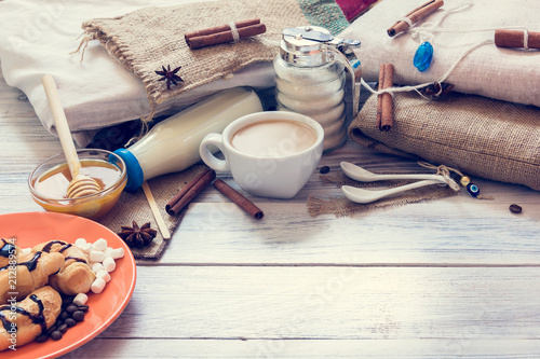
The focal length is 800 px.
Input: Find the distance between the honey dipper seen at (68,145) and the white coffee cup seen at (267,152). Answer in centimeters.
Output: 19.3 cm
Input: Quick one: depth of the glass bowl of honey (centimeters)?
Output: 78.5 cm
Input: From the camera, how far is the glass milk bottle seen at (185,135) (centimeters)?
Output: 83.5 cm
